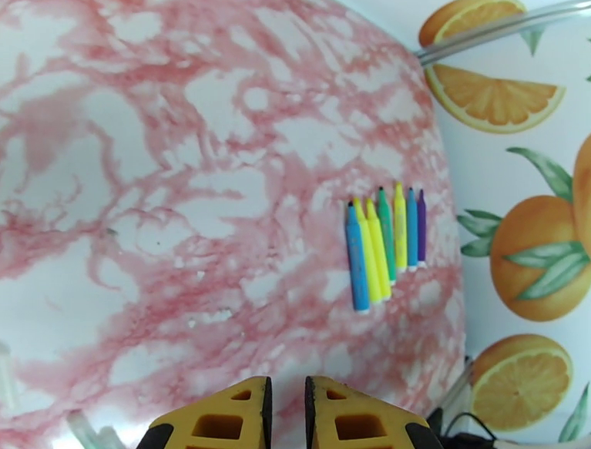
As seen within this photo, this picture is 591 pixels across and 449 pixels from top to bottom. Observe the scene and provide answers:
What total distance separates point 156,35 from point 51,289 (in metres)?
0.216

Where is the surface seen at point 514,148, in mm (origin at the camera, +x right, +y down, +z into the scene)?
(459, -160, 551)

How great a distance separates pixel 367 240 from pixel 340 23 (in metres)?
0.328

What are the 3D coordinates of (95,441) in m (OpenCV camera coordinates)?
(-0.138, 0.150, 0.151)

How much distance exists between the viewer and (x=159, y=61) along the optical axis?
0.226m

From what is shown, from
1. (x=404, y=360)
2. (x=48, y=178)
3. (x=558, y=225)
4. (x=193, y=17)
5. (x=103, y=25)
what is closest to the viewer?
(x=48, y=178)

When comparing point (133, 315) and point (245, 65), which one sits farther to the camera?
point (245, 65)

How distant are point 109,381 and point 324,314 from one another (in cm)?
21.1

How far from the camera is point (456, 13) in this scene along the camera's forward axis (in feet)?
1.620

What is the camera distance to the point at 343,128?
0.378 metres

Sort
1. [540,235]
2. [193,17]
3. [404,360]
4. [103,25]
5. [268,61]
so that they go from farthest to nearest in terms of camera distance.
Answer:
[540,235] > [404,360] > [268,61] > [193,17] > [103,25]

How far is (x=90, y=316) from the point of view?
0.173 metres

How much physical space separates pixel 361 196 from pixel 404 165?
0.455 ft

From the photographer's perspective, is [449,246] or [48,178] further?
[449,246]

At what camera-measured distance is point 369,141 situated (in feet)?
1.358

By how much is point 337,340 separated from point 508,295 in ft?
1.605

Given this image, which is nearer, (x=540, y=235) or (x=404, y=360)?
(x=404, y=360)

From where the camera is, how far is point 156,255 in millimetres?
213

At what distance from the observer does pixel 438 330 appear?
1.638 feet

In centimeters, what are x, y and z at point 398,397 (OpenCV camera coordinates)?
(14.8, 24.3, 39.8)

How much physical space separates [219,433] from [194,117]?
0.233 meters

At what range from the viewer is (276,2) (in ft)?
1.086

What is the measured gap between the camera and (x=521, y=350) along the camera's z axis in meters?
0.548
